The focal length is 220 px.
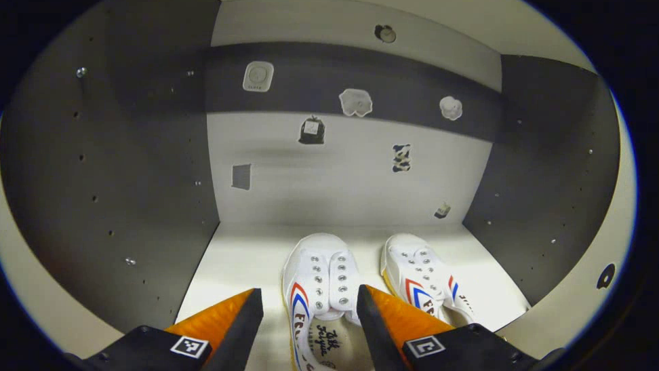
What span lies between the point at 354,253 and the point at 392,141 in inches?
7.88

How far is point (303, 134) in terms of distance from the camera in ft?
0.97

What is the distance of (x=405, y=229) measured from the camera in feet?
1.27

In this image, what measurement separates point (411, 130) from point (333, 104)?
12.8 centimetres

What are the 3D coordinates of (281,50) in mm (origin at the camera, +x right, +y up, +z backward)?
(-59, 207, -233)

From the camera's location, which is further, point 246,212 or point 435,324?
point 246,212

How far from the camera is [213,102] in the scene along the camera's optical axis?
0.25m

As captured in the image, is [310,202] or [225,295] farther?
[310,202]

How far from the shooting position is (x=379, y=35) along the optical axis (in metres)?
0.24

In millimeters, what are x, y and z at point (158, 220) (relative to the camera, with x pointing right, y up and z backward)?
(-162, -37, -158)

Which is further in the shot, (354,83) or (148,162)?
(354,83)

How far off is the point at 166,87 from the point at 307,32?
0.650ft

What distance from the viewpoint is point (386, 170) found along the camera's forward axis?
1.119ft

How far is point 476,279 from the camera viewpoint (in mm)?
255

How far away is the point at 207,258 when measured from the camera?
0.838ft

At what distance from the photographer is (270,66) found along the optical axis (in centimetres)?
24.3

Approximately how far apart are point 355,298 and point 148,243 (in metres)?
0.20

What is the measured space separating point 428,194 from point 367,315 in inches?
12.56

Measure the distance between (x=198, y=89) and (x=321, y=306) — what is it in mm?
318

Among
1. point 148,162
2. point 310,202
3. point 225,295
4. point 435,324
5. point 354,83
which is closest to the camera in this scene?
point 435,324

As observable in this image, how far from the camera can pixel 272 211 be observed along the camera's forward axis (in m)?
0.35

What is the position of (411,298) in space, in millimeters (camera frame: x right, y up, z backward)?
(92, -137, -193)

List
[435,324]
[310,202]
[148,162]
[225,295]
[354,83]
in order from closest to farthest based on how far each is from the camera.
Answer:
[435,324] < [148,162] < [225,295] < [354,83] < [310,202]
